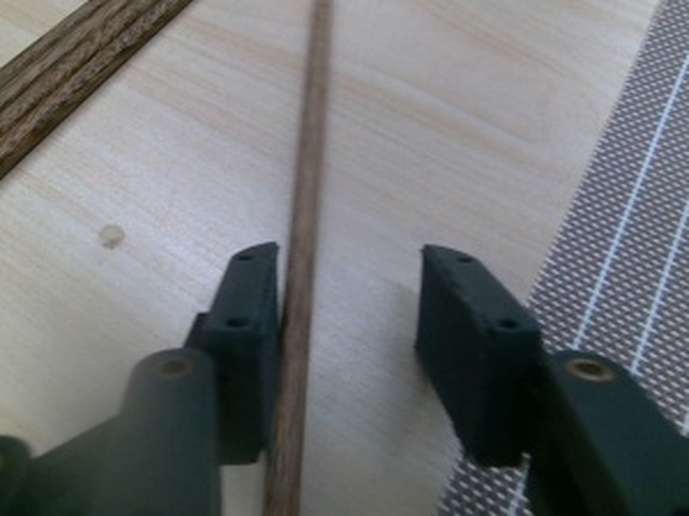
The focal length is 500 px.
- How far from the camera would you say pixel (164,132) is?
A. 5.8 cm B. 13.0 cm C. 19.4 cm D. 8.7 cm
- B
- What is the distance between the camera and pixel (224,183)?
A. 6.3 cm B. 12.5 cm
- B
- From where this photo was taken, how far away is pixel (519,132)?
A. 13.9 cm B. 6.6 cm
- A
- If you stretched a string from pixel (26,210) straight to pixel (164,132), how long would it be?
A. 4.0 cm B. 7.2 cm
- A
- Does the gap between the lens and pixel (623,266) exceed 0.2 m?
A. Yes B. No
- B
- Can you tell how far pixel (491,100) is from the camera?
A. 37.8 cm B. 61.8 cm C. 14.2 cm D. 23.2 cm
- C
